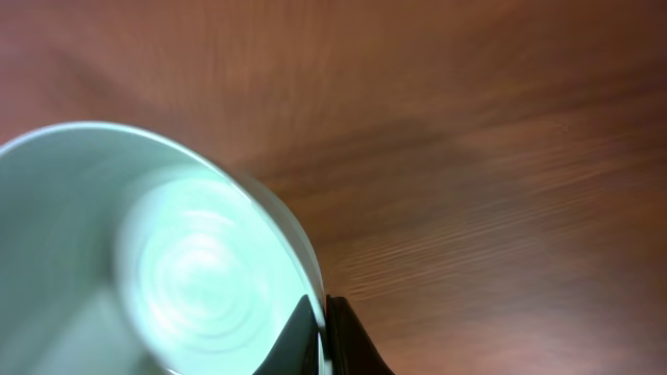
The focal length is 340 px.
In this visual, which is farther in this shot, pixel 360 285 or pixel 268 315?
pixel 360 285

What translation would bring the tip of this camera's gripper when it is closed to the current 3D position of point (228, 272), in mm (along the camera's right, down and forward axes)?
(-38, -2, 33)

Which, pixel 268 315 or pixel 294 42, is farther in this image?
pixel 294 42

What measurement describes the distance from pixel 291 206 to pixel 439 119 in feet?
0.313

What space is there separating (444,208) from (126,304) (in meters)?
0.158

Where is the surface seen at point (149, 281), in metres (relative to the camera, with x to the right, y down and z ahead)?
(-0.072, 0.038, 0.134)

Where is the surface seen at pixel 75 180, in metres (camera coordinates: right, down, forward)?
(-0.086, -0.002, 0.113)

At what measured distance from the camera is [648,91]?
0.184m

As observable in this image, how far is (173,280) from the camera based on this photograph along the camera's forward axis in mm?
132

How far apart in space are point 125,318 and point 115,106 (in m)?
0.121

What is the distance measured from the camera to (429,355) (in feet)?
0.610

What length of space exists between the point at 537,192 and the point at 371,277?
0.103 meters

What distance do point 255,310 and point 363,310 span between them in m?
0.078

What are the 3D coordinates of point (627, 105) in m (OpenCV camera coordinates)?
(0.164, -0.044, 0.184)

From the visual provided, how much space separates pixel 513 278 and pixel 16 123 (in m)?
0.296

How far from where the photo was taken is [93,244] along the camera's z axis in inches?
5.07

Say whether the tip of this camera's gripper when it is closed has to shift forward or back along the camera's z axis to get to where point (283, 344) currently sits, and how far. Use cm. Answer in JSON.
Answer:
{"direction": "back", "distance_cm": 3.0}

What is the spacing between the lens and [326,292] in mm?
188

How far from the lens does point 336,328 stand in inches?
2.79

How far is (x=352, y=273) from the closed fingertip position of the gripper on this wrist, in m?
0.095

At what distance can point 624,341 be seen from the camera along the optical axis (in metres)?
0.183

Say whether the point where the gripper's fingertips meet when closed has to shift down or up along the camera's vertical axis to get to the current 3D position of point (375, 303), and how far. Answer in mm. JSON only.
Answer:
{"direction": "down", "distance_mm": 30}

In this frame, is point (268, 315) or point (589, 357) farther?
point (589, 357)

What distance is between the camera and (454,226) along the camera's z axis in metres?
0.186

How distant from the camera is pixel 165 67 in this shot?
0.192 meters
